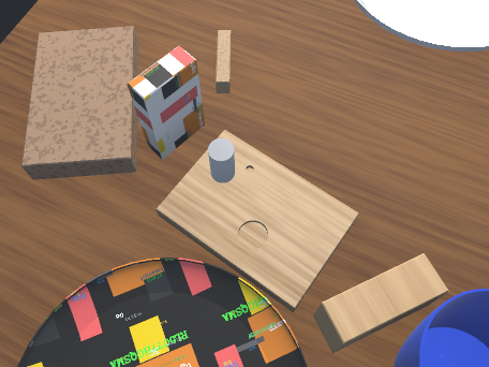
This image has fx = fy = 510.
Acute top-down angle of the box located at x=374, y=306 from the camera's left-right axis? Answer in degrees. 25 deg
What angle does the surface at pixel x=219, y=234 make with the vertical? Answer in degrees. 90 deg
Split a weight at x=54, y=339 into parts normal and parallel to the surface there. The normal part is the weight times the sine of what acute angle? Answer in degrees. 67 deg
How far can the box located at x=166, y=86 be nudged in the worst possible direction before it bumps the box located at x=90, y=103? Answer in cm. 0.9 cm
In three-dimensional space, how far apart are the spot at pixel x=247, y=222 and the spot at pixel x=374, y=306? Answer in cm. 10.3 cm
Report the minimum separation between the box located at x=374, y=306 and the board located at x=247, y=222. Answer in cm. 1.2 cm
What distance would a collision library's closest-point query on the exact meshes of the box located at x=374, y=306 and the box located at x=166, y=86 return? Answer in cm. 16.1 cm
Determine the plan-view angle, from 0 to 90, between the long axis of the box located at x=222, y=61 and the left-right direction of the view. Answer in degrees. 90 deg
